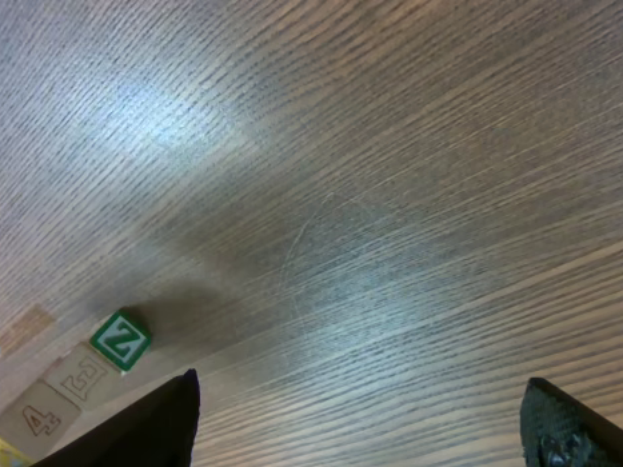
What's the yellow-faced cube near (x=84, y=378)'s width? (Unit: mm) No need to be exact. Leave out the unit.
Answer:
34
what is distance of the yellow-faced cube near (x=84, y=378) to the camera
(Unit: mm) No need to be exact. Leave out the unit.
Answer:
240
